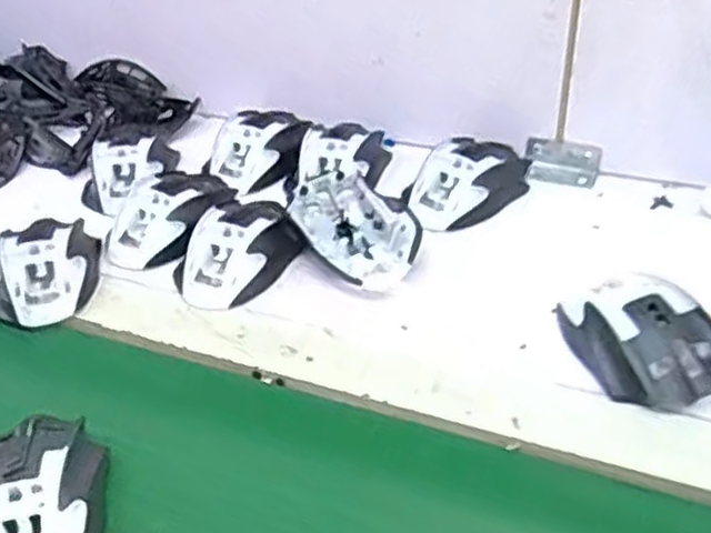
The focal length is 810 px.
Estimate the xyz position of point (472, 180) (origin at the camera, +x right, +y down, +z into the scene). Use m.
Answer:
(0.089, -0.066, 0.623)

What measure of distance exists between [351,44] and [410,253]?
0.223 m

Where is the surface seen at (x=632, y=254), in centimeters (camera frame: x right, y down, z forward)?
(19.6, -0.8, 58.3)

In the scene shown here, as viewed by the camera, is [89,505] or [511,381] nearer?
[89,505]

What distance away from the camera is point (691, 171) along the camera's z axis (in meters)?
0.635

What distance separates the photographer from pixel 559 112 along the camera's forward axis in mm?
651

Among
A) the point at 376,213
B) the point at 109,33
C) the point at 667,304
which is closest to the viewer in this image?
the point at 667,304

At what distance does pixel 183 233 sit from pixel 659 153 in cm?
37.2

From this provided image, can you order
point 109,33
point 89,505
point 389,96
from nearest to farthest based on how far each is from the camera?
point 89,505, point 389,96, point 109,33

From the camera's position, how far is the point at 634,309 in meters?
0.485

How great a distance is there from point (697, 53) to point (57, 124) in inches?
21.75

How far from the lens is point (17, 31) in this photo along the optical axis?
0.809m

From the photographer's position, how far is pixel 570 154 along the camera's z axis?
67.0 centimetres

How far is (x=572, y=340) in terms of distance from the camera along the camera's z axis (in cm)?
50.5

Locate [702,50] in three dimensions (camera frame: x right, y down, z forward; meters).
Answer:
(0.248, -0.155, 0.590)

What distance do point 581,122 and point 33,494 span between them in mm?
480

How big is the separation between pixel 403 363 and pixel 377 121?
28.7 cm

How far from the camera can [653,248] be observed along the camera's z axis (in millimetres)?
588

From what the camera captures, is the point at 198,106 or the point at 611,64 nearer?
the point at 611,64

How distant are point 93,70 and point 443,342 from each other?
0.481 m

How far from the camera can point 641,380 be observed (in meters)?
0.465

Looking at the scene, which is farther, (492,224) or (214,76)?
(214,76)

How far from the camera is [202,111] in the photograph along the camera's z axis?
0.783m
